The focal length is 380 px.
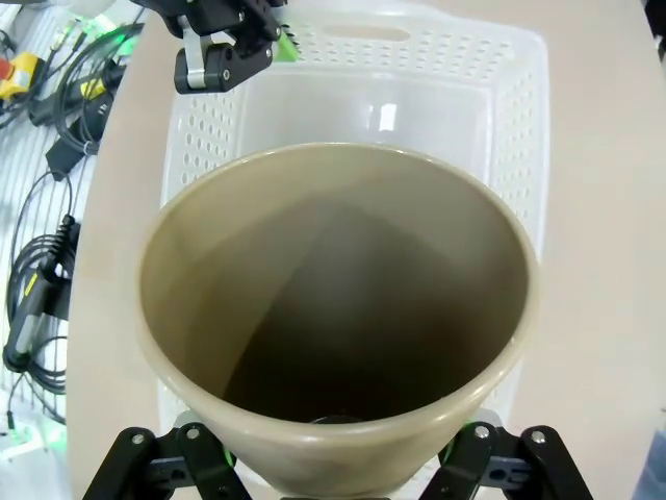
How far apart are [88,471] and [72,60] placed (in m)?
0.581

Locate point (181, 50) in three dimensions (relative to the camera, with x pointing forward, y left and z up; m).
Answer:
(0.145, 0.071, 0.098)

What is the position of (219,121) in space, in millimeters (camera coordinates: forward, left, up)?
(236, 78, 96)

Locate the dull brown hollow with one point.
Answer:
[333,313]

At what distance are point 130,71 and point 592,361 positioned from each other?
1.683ft

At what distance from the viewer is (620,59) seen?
275 millimetres

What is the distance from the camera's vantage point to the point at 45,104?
43.8 centimetres

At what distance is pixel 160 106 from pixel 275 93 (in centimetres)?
11.1

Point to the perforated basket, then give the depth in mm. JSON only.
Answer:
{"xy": [520, 105], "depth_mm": 200}

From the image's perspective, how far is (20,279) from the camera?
45.1 centimetres

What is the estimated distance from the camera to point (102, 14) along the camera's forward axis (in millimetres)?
412

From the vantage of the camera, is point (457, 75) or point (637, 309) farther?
point (637, 309)

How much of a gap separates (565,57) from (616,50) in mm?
84

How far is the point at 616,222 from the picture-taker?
0.268 meters

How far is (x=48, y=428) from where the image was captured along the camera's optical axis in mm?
432

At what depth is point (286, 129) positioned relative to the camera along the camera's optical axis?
0.293 m

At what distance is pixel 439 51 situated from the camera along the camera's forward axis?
20.7cm

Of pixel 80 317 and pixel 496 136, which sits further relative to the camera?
pixel 80 317
